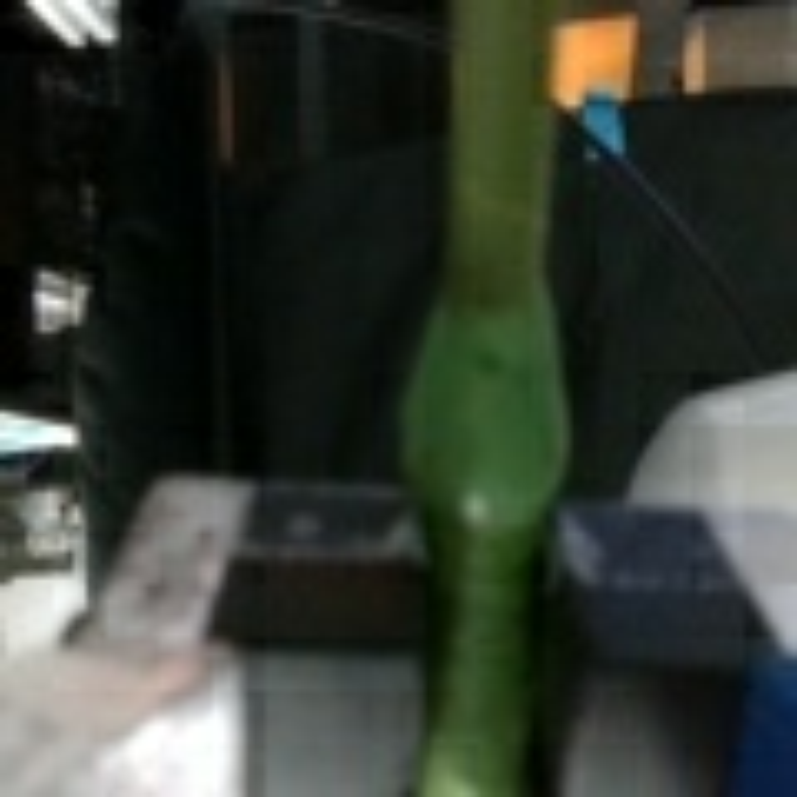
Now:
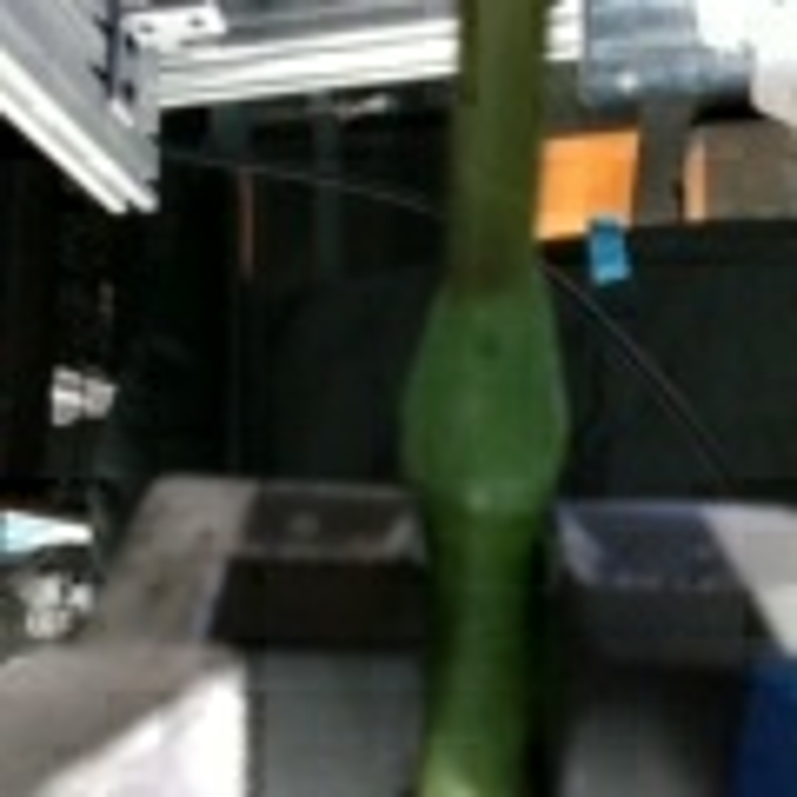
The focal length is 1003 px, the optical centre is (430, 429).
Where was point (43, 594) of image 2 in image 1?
[42, 513]
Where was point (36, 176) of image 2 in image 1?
[6, 66]
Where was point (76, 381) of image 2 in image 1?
[60, 285]
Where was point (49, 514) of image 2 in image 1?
[36, 415]
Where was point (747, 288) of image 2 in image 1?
[747, 161]
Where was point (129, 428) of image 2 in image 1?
[111, 316]
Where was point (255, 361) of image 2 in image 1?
[239, 249]
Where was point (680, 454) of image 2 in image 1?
[676, 336]
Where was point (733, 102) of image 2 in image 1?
out of view
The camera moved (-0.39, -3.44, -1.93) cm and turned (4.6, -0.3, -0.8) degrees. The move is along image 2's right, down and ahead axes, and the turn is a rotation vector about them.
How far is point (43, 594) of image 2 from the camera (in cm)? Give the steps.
Same point in image 1: (42, 513)
Lens distortion: small
Without the rotation = (42, 513) rotated by (-4.6, 0.3, 0.8) degrees = (43, 589)
Shift in y = 589 − 594 = -5 px, too small to triangulate
Estimated depth ≈ 412.5 cm
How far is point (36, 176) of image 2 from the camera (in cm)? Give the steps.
Same point in image 1: (6, 66)
Lens distortion: too large to triangulate
Estimated depth ≈ 185.0 cm
